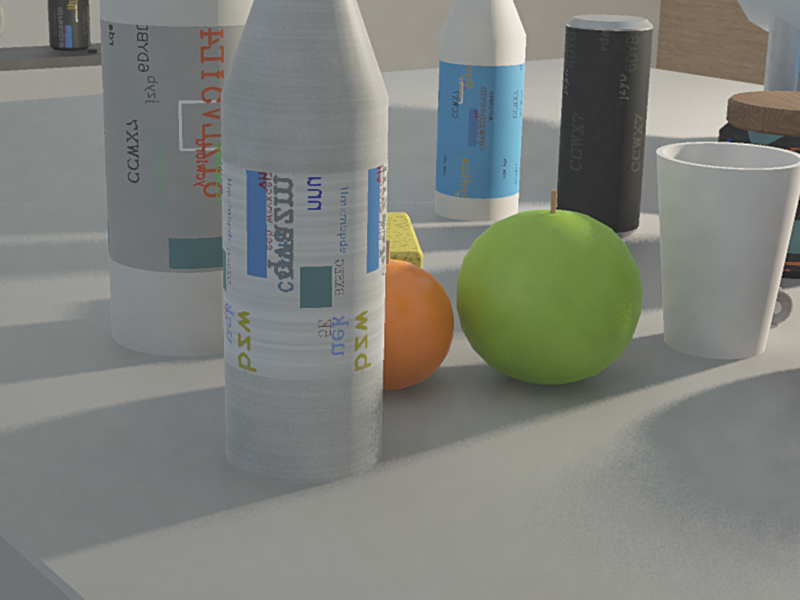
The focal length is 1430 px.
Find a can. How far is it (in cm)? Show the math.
Location: (604, 118)
Endpoints: (560, 122), (645, 128)
Apparent span = sqrt((645 - 560)^2 + (128 - 122)^2) = 85 px
Physical span ≈ 5.2 cm
Depth = focal length * physical span / apparent span = 1430 * 5.2 / 85 = 87.5 cm
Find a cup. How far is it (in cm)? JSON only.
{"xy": [723, 243], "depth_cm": 65.0}
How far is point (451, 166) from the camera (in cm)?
92.8
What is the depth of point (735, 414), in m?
0.602
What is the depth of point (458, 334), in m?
0.699
